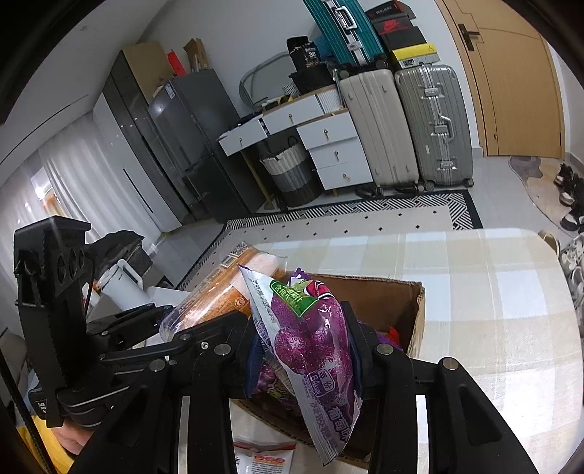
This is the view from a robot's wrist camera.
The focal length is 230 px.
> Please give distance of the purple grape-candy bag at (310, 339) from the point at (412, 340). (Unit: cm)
10.6 centimeters
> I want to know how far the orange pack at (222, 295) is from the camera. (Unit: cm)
13.0 centimeters
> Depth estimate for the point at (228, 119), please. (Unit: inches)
68.4 inches
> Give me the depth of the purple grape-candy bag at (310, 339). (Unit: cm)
8.6 centimeters
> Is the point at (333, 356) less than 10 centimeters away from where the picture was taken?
Yes
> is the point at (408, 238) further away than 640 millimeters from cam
No
